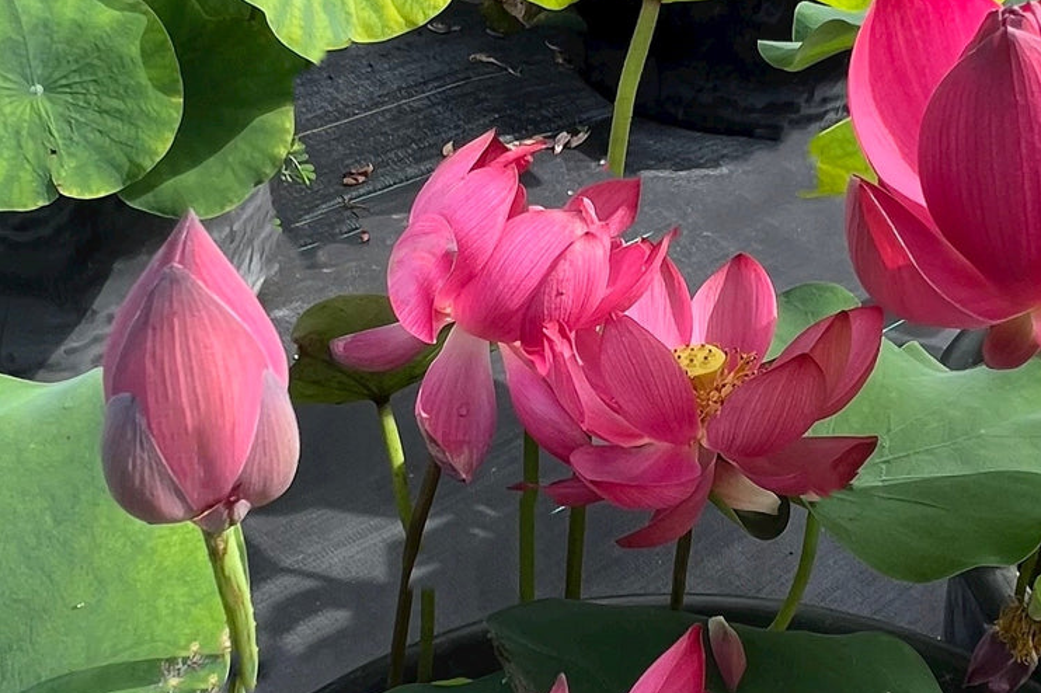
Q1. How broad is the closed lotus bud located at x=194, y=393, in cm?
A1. 4.9 cm

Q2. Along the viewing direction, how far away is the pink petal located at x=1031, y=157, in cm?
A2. 55.9 cm

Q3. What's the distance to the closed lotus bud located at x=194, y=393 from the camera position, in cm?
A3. 55.5 cm

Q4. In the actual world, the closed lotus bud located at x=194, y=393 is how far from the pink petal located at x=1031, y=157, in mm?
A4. 245 mm

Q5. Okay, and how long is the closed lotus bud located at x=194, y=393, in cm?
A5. 8.9 cm

